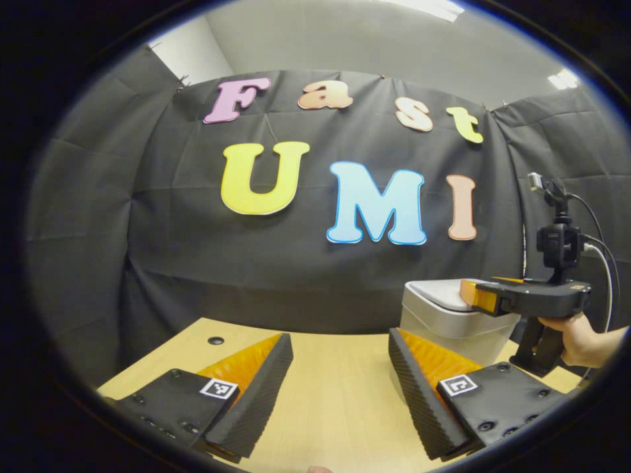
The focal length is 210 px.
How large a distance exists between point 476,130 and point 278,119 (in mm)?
1176

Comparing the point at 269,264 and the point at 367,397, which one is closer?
the point at 367,397

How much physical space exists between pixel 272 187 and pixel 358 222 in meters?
0.37

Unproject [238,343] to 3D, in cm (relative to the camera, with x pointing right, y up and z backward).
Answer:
(-28.5, -42.8, -62.8)

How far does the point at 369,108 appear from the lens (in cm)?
84.4

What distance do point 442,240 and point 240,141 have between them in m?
1.02

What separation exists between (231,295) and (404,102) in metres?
1.37

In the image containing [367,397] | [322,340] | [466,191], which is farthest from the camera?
[466,191]

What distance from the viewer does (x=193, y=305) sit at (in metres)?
0.77

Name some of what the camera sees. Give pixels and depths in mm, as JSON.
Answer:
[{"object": "bin", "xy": [453, 321], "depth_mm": 244}, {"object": "table", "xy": [338, 393], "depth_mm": 389}]

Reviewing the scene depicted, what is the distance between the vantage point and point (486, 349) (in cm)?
22.9

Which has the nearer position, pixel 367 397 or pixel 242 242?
pixel 367 397

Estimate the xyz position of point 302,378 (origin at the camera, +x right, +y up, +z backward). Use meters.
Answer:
(-0.047, -0.445, -0.460)

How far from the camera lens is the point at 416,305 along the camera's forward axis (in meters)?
0.36

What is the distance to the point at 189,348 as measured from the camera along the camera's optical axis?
52.3cm

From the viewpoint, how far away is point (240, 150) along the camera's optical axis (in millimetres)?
810

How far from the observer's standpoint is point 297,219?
30.91 inches

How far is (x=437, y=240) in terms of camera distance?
78.1cm
